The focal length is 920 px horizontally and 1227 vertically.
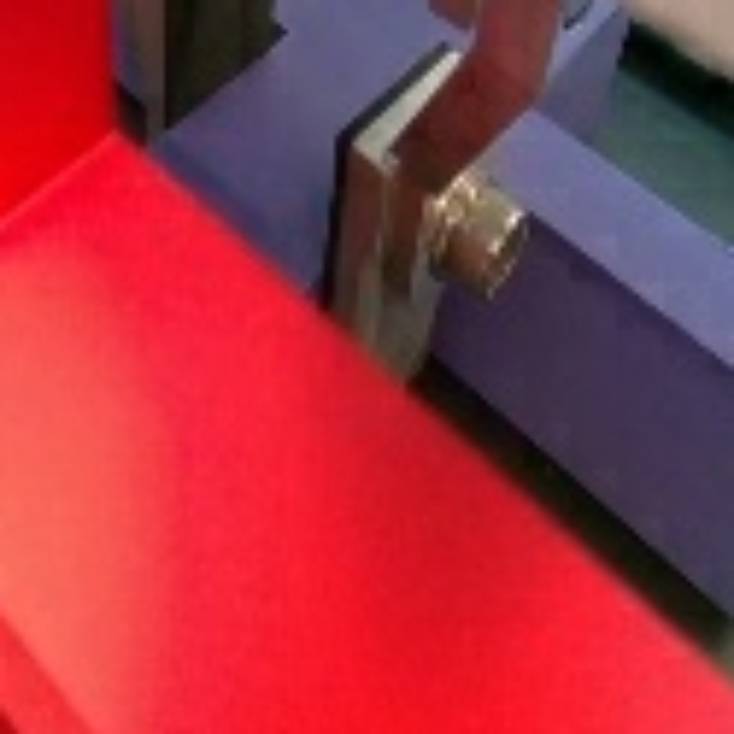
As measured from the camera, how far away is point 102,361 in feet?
0.216

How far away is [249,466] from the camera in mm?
63

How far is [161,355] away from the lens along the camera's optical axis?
67 mm

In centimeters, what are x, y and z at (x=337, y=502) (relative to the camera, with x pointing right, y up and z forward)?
(-0.2, -0.7, 6.3)

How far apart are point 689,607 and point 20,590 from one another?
12.2cm

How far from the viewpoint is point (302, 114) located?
0.520 feet

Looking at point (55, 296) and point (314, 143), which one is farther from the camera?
point (314, 143)

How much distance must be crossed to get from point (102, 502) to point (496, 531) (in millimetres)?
27

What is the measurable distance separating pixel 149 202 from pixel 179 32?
77mm

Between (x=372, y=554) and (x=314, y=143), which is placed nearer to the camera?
(x=372, y=554)

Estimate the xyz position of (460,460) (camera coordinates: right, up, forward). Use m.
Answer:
(0.006, -0.005, 0.067)

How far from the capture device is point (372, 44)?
17.2cm

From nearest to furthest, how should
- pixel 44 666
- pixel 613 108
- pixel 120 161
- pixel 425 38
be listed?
1. pixel 44 666
2. pixel 120 161
3. pixel 425 38
4. pixel 613 108

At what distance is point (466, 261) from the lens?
132 millimetres

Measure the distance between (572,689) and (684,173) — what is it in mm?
162

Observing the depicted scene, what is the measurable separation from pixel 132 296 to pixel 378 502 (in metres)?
0.023

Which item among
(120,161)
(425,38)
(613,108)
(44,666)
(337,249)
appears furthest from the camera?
(613,108)

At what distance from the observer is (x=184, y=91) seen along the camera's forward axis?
0.152 metres

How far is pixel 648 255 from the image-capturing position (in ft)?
0.501

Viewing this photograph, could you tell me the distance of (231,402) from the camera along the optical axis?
0.216 ft

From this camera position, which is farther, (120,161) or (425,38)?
(425,38)

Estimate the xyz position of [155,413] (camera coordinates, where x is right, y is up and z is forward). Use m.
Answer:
(-0.015, -0.002, 0.064)
